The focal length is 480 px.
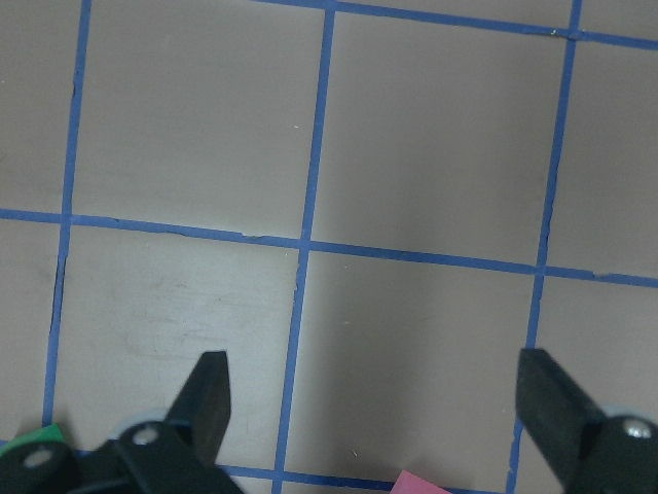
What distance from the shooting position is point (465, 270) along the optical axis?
0.482m

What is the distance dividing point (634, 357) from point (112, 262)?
1.757 feet

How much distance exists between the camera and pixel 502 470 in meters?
0.490

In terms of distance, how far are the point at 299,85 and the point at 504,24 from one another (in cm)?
21.1

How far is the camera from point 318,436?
48.7 centimetres

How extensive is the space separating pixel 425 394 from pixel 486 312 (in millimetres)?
104

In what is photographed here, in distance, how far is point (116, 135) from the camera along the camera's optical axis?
0.472 m

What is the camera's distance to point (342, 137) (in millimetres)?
475

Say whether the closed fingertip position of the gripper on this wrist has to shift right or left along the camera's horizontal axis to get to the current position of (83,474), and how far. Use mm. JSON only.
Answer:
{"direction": "left", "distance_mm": 62}

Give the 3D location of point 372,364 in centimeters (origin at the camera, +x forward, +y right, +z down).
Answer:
(48.5, 3.6, 12.1)

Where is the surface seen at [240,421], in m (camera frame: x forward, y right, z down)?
(0.486, -0.098, 0.178)

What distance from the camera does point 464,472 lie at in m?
0.490

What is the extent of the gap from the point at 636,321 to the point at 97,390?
550 millimetres

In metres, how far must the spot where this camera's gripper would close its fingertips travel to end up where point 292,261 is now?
0.326

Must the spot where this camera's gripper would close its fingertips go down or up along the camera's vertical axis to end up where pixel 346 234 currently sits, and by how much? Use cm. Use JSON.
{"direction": "up", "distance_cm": 5.0}

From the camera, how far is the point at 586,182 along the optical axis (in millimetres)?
480

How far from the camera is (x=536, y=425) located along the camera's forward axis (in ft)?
0.427

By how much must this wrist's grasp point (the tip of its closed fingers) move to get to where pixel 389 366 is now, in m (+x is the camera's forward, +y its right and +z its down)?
(0.326, 0.041, 0.084)

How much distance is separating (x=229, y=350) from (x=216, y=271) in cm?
8.1

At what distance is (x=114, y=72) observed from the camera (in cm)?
47.0

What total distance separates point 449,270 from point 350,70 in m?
0.221

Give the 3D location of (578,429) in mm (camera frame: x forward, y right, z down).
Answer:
(107, 54, 41)
